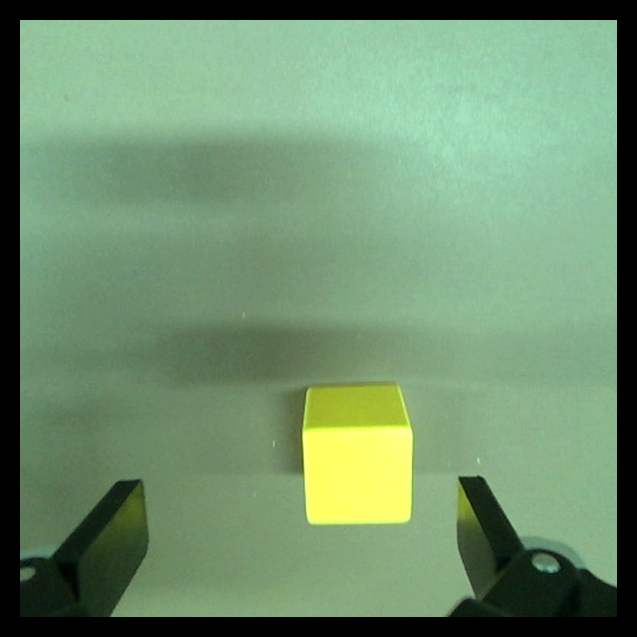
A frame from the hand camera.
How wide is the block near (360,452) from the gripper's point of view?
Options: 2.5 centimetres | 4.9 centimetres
4.9 centimetres
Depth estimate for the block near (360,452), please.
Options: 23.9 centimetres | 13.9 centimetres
23.9 centimetres
